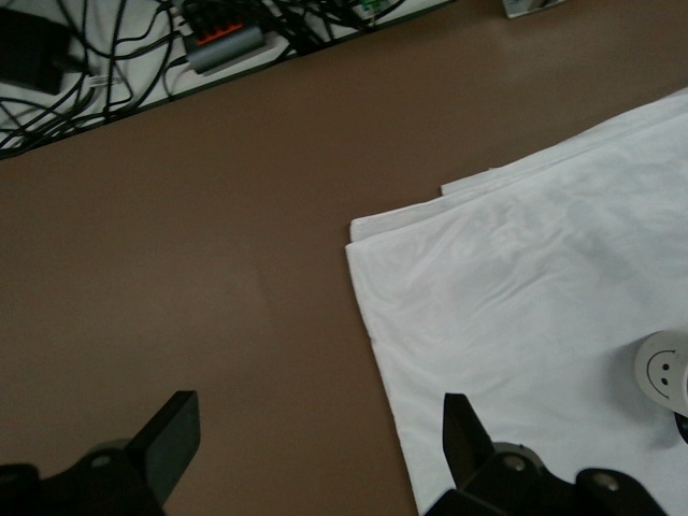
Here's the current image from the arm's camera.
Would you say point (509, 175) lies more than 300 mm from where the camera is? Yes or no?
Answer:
yes
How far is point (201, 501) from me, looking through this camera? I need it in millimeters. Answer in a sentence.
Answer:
Point (201, 501) sits about 520 mm away.
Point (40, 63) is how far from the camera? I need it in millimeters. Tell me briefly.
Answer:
Around 508 mm.
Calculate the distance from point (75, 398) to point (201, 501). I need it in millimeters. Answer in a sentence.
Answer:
My estimate is 207 mm.
